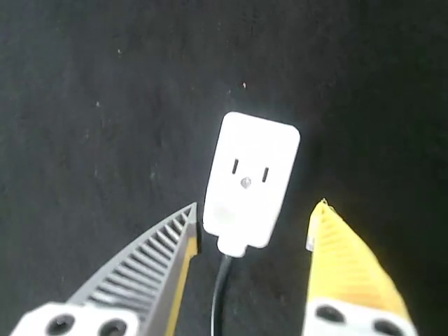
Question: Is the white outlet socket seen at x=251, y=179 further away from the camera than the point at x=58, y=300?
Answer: nope

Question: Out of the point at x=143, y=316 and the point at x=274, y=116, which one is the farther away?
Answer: the point at x=274, y=116

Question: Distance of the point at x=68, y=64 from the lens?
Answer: 159 millimeters

